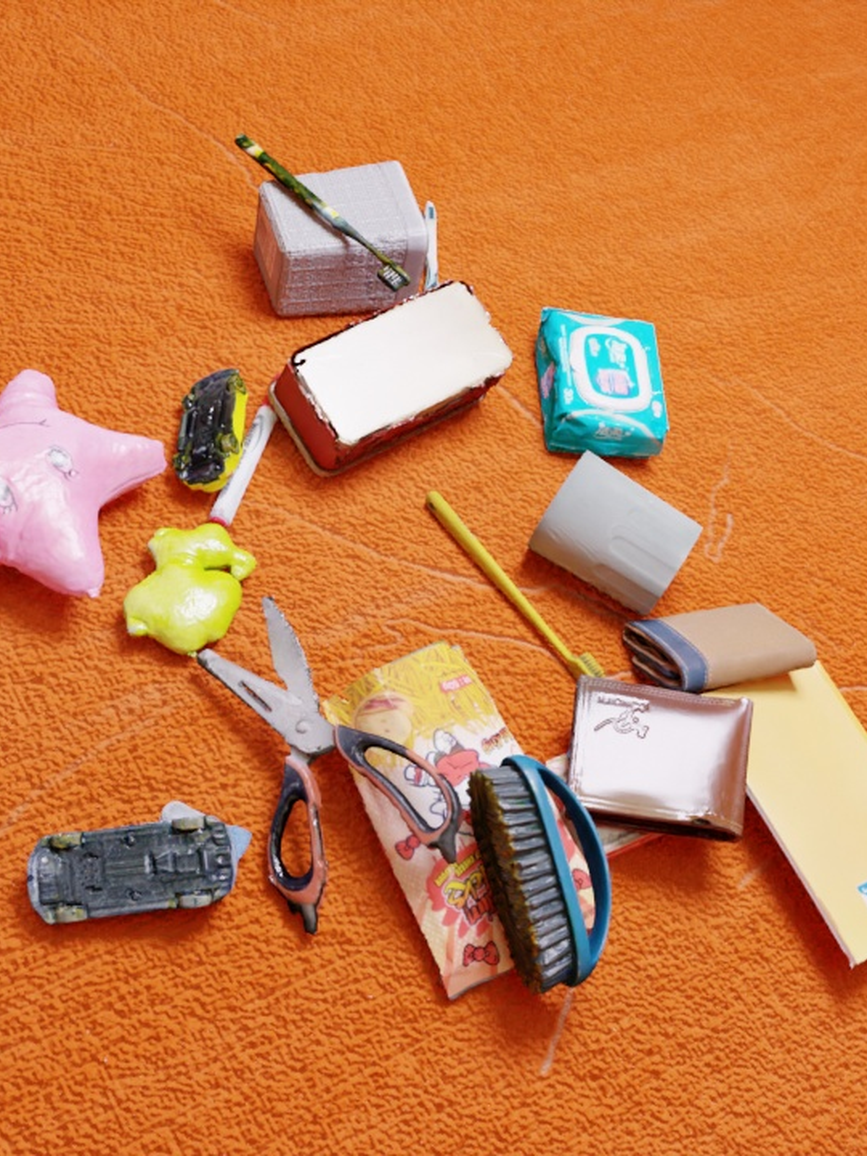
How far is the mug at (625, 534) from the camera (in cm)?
109.6
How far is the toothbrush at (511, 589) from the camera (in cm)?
107.0
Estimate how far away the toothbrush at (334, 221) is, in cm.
110.3
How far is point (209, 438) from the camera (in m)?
1.041
